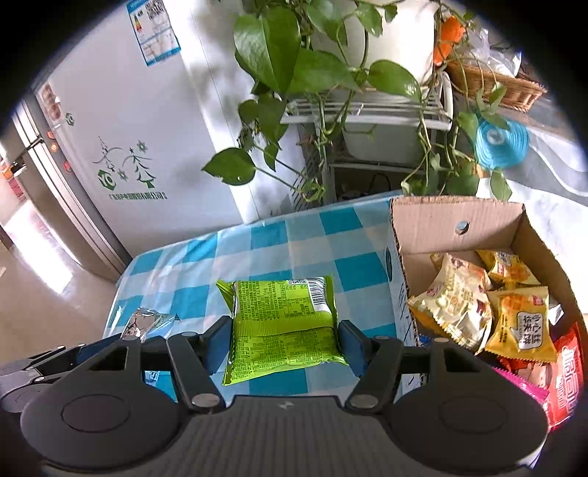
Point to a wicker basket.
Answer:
[518, 93]

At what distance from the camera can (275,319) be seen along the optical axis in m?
0.13

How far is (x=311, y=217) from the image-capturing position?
42.5cm

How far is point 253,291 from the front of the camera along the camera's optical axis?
0.458 ft

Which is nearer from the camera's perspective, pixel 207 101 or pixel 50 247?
pixel 207 101

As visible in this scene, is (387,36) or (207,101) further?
(207,101)

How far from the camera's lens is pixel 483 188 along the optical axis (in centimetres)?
33.7

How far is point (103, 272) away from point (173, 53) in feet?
2.73

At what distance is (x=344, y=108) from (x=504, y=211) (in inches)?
8.96

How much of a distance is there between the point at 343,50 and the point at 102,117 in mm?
409

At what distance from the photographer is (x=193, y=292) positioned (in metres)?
0.35

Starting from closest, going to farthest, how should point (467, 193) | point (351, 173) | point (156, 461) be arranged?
1. point (156, 461)
2. point (467, 193)
3. point (351, 173)

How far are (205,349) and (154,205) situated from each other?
486 mm

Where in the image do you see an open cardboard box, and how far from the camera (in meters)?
(452, 220), 0.265 meters

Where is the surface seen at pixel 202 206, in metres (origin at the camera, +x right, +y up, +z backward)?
(-0.140, 0.076, -0.444)

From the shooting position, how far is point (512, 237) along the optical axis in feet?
0.86

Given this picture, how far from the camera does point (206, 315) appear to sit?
31.9 centimetres

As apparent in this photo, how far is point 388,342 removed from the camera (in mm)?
86

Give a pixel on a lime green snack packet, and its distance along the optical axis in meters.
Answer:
[283,323], 0.130 meters

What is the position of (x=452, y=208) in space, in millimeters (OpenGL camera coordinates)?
(184, 47, -257)
